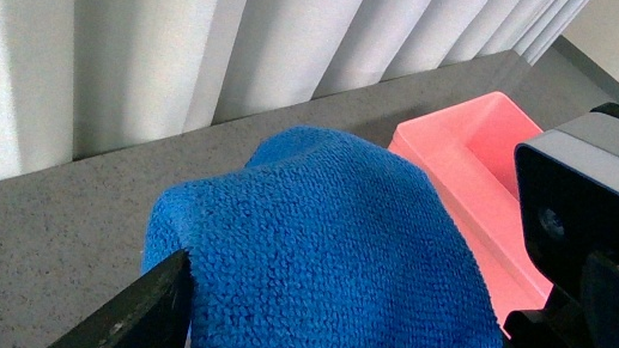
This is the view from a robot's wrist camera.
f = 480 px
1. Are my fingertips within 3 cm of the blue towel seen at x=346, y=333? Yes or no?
Yes
